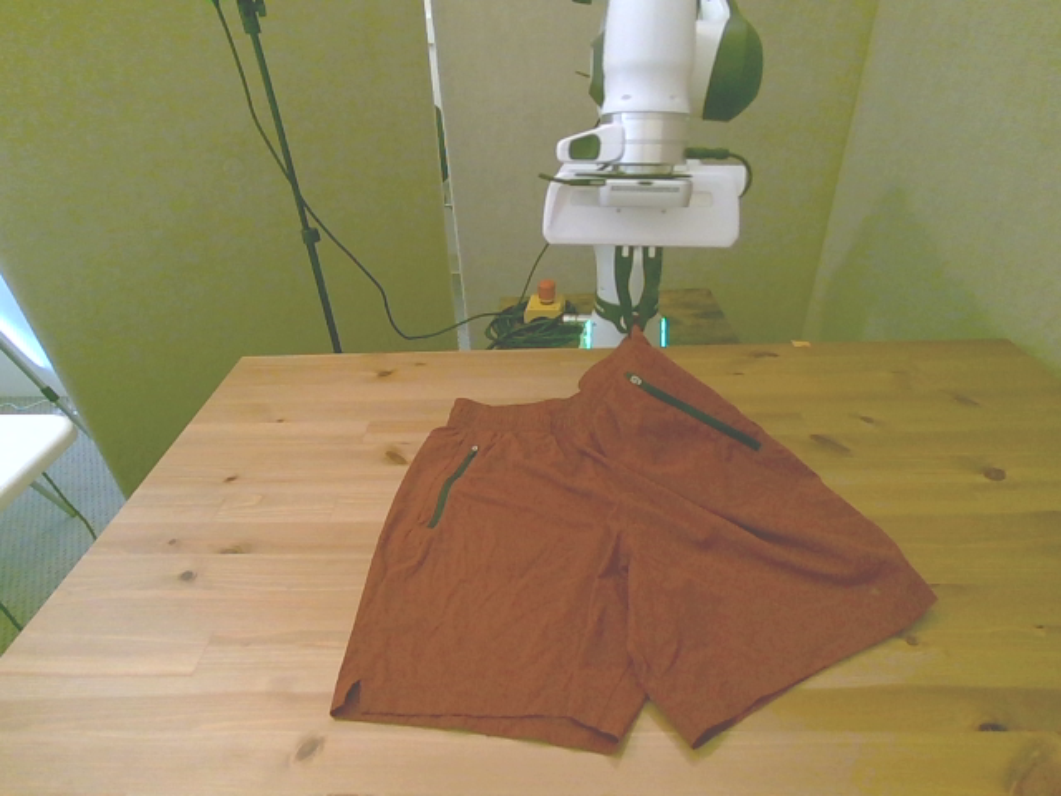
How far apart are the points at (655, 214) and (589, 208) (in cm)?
6.8
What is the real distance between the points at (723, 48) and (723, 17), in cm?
6.2
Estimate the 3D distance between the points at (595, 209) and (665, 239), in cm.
7.8
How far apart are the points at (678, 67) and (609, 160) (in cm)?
10.0
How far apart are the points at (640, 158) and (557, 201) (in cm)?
9.3
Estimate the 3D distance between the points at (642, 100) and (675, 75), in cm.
3.7
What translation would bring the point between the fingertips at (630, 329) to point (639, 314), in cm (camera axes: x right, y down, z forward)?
0.6, -1.4, -1.8
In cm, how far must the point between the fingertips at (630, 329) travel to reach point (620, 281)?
5.8
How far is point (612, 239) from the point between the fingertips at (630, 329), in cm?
10.3
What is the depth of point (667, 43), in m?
0.583
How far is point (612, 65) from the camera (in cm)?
60.6
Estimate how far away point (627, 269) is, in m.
0.685
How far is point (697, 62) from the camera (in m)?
0.658
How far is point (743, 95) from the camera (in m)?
0.673
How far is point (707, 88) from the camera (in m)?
0.669
